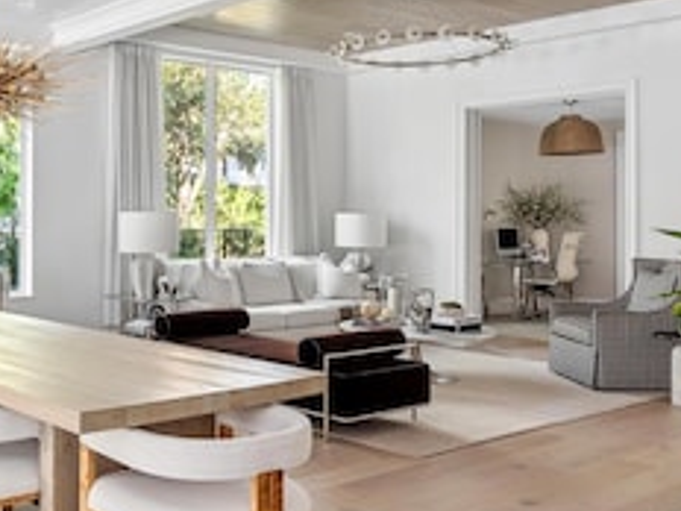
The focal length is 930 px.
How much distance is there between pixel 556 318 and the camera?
293 inches

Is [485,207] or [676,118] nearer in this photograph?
[676,118]

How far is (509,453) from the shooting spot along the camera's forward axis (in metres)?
5.10

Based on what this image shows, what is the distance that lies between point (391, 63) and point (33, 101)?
3698 mm

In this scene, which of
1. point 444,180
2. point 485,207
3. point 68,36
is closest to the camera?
point 68,36

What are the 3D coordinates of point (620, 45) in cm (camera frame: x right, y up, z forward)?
(210, 167, 802)

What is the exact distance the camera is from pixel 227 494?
2594 millimetres

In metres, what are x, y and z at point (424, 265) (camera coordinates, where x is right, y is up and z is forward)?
(0.73, -0.08, 9.44)

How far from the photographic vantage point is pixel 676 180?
777 centimetres

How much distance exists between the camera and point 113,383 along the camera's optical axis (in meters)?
2.70

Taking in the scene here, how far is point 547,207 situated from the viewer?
1219 cm

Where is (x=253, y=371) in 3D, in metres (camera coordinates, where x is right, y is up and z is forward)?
(-0.28, -0.37, 2.99)

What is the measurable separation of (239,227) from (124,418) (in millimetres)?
6506

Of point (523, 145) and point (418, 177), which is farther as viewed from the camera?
point (523, 145)

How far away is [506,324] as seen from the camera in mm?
10990

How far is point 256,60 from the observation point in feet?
28.7

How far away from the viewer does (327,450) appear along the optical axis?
4956 millimetres

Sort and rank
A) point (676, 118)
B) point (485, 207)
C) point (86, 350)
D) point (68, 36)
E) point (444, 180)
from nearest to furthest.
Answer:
1. point (86, 350)
2. point (68, 36)
3. point (676, 118)
4. point (444, 180)
5. point (485, 207)

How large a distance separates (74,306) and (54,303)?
0.20 metres

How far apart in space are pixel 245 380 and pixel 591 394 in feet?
14.3

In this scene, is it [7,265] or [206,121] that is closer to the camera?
[7,265]

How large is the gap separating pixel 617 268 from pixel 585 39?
16.1 ft

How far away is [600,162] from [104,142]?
713 cm
